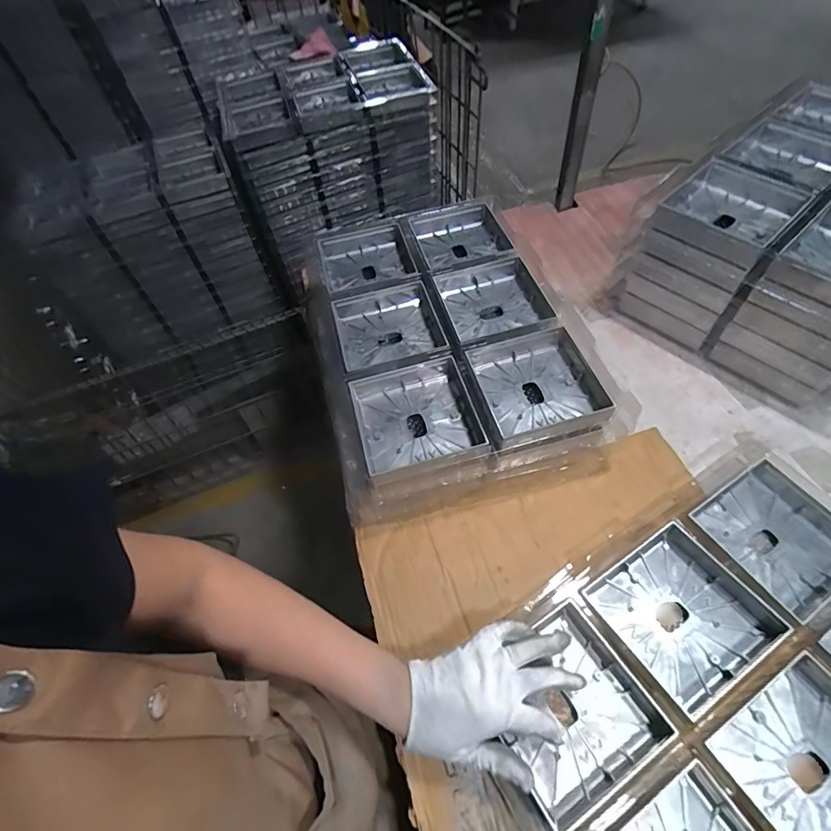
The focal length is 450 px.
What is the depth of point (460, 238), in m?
0.686
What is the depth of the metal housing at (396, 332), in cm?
61.1
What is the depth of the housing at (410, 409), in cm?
53.2
